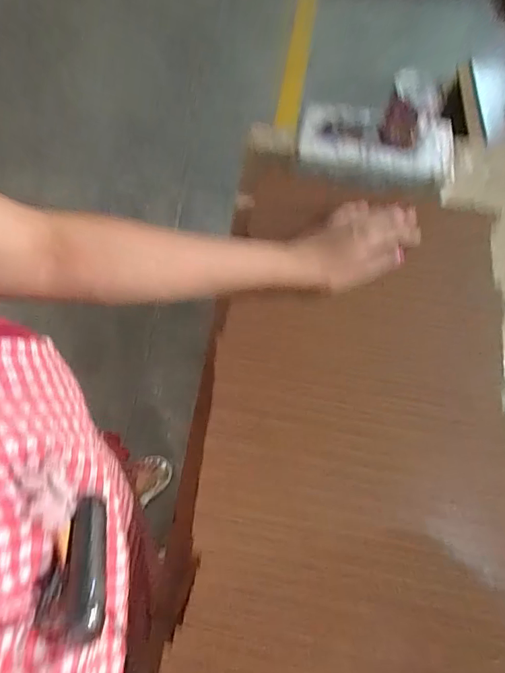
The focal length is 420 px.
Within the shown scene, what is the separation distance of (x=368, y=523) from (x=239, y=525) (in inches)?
4.41

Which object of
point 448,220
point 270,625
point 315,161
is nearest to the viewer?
point 270,625

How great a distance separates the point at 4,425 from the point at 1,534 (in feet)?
0.14

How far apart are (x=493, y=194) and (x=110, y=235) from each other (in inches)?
25.32

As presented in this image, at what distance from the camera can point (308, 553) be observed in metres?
0.35

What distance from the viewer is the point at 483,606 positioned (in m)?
0.34

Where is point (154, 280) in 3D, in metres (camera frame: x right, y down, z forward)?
(-0.092, -0.052, 0.392)

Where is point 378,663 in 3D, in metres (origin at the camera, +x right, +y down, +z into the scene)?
(0.096, 0.250, 0.317)

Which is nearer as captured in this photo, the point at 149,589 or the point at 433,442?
the point at 433,442

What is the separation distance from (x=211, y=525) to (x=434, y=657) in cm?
19.9

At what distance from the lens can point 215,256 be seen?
1.309ft

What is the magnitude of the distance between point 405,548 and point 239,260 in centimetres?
29.7

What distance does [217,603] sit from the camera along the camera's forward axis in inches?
13.15

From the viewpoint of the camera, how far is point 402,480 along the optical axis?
0.38 meters

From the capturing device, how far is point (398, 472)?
0.38 metres

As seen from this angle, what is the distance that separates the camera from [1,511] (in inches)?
6.55

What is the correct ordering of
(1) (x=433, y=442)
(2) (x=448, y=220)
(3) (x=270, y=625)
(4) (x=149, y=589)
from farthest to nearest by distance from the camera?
(2) (x=448, y=220), (4) (x=149, y=589), (1) (x=433, y=442), (3) (x=270, y=625)

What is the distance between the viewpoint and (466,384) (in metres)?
0.43

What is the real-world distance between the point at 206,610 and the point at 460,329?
0.37m

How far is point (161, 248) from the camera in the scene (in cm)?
37.8

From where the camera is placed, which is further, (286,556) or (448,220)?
(448,220)

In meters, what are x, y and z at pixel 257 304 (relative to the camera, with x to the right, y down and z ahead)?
(0.006, -0.035, 0.460)
